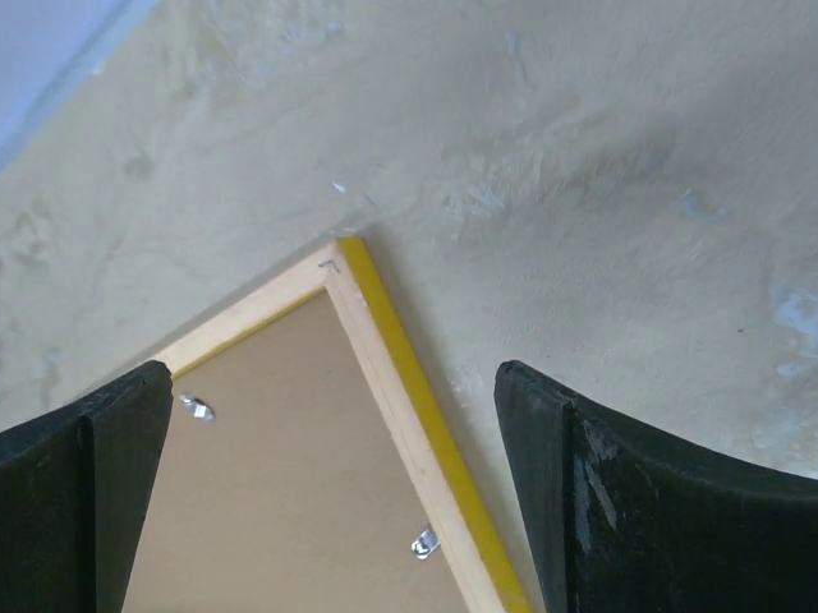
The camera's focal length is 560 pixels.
<question>Distance of the small metal clip seen at (424, 545) from the lens? Tell me briefly.</question>
<answer>0.25 meters from the camera.</answer>
<question>You're trying to reach the small metal clip seen at (424, 545). Move left or right? Tell me briefly.</question>
<answer>Hmm, right.</answer>
